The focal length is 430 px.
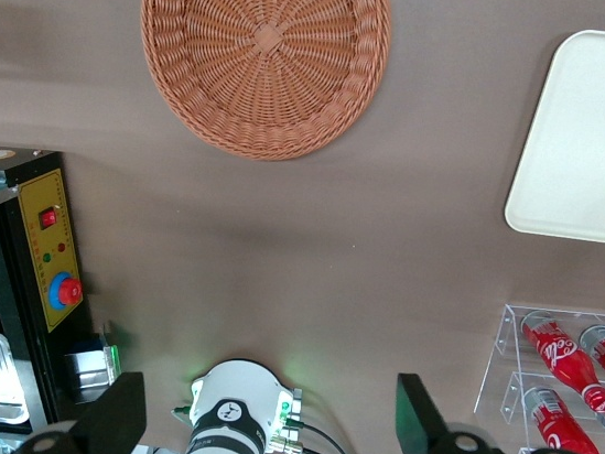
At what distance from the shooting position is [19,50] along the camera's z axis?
59.5 cm

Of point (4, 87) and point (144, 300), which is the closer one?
point (4, 87)

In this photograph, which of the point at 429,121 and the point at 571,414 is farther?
the point at 571,414

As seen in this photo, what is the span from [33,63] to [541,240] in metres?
0.770

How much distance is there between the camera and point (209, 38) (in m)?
0.555

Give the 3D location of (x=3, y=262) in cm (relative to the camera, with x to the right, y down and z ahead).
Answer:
(-39.4, 4.8, 56.3)

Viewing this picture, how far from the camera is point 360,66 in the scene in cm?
53.6

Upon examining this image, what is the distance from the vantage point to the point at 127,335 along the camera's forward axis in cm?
76.7

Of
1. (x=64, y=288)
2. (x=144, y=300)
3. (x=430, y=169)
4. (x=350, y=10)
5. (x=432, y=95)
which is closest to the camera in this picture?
(x=350, y=10)

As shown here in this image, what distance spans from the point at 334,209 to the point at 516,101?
282mm

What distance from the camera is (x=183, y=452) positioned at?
2.868 ft

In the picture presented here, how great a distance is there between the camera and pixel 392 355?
2.406ft

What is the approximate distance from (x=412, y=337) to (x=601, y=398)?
0.895ft

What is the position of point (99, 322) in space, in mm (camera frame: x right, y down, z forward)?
(-364, 172, 762)

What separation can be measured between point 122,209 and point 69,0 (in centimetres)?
28.9

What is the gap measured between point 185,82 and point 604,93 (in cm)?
53.9

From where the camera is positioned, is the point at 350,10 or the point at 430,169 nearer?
the point at 350,10

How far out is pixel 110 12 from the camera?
1.859 ft

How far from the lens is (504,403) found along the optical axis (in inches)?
28.65

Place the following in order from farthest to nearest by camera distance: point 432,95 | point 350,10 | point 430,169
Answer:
point 430,169, point 432,95, point 350,10

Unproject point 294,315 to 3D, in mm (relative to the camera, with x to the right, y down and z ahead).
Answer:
(-13, 150, 719)

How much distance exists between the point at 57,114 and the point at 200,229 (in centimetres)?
26.0

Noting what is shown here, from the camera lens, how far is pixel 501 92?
1.837 feet
